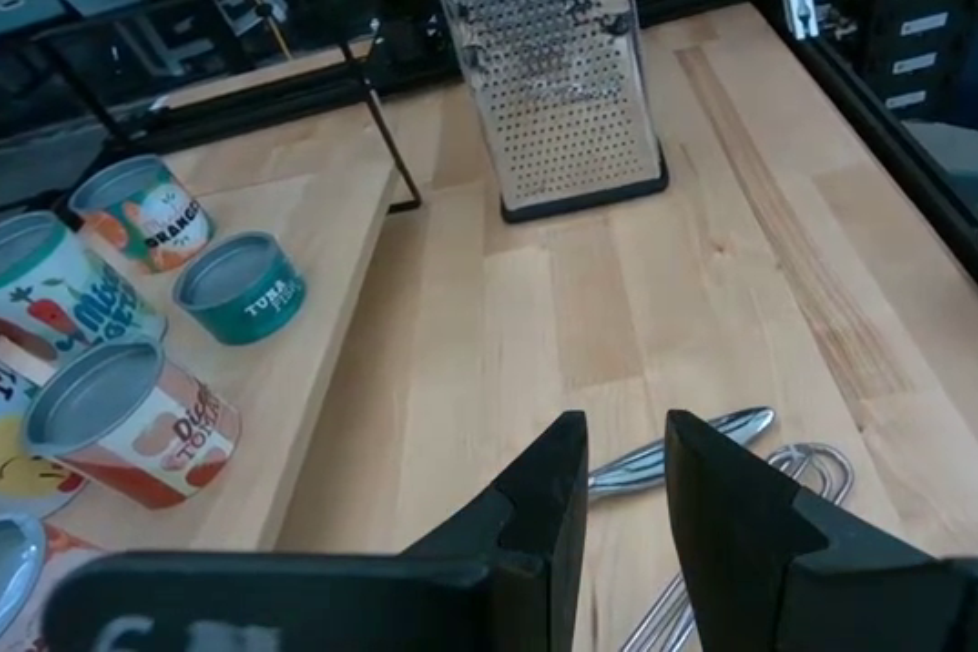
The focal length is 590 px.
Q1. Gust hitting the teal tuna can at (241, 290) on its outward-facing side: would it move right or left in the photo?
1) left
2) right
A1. 2)

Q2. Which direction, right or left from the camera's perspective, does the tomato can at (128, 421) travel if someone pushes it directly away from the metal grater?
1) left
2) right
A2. 1)

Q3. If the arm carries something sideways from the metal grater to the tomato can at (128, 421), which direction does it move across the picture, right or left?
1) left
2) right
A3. 1)

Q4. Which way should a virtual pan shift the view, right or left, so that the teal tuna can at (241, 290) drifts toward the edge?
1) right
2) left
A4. 1)

